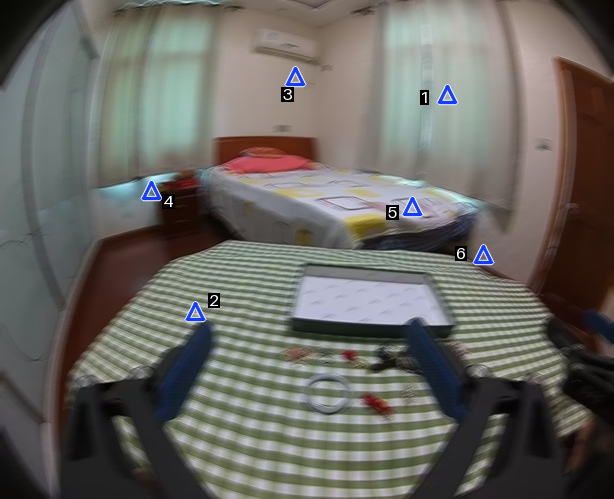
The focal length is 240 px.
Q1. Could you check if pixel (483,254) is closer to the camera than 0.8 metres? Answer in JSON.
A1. {"answer": false}

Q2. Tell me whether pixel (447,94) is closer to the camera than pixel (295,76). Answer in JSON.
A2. {"answer": true}

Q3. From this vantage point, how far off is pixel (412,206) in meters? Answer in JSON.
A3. {"answer_m": 1.26}

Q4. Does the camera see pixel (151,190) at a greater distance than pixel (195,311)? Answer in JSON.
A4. {"answer": true}

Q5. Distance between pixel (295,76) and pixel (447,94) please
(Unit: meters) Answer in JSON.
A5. {"answer_m": 2.00}

